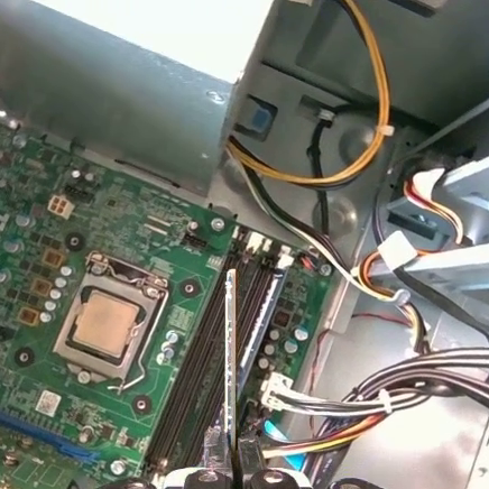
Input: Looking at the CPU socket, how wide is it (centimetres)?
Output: 5.0
